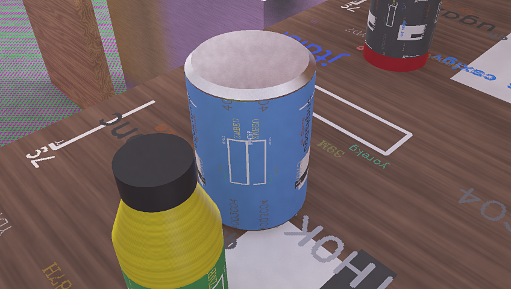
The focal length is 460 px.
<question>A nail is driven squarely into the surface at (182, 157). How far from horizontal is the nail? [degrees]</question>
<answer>90°</answer>
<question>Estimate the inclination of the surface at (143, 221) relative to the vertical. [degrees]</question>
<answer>22°</answer>
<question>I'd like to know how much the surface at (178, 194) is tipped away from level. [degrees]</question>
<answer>90°</answer>
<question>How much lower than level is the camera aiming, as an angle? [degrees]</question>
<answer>40°</answer>
